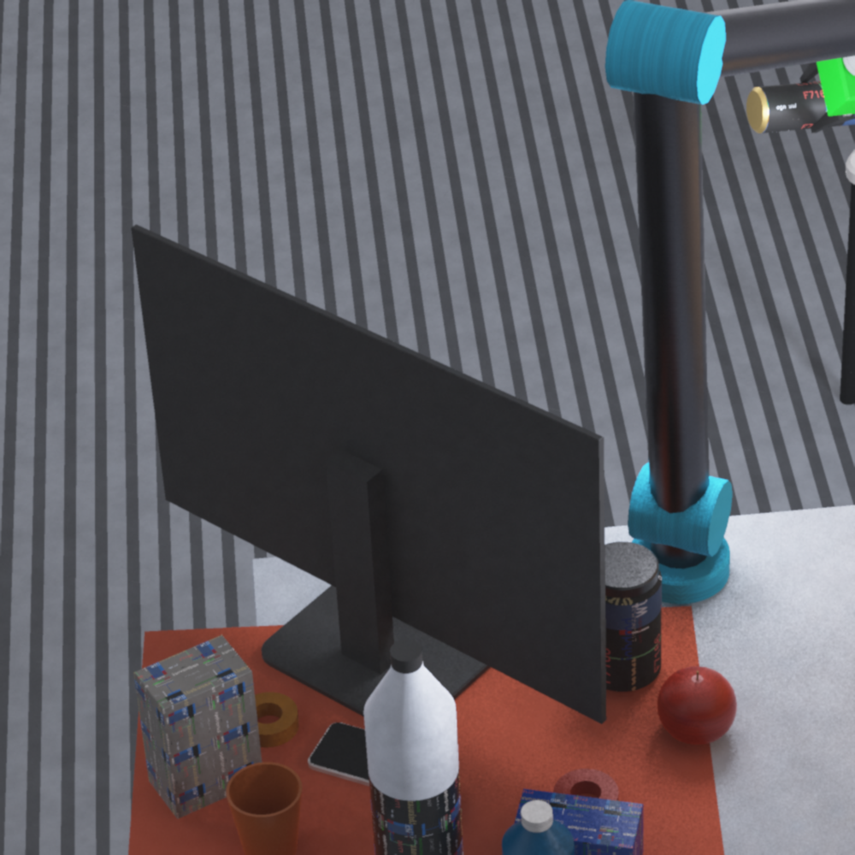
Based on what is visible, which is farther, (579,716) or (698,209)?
(579,716)

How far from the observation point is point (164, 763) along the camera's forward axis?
122.36 inches

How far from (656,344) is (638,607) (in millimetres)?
275

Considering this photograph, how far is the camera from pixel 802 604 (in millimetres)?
3356

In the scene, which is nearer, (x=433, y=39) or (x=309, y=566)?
(x=309, y=566)

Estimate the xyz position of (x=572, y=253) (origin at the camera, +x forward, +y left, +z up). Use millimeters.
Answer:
(5358, -254, 305)

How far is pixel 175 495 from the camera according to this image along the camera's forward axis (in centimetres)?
340.6

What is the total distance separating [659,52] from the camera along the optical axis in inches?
113.05

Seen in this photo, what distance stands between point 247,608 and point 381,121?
1353mm

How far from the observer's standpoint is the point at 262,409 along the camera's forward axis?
3.21m

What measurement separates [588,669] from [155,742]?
44.7 centimetres

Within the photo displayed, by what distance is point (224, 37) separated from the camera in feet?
19.58

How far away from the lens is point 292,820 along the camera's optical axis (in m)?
3.04

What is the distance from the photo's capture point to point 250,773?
121.12 inches

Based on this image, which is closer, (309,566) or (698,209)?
(698,209)

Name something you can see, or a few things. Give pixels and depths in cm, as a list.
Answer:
- bottle (413, 760): 289.9 cm

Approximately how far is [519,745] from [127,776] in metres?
1.32

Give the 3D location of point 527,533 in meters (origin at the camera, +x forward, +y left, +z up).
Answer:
(3.029, -0.099, -0.105)
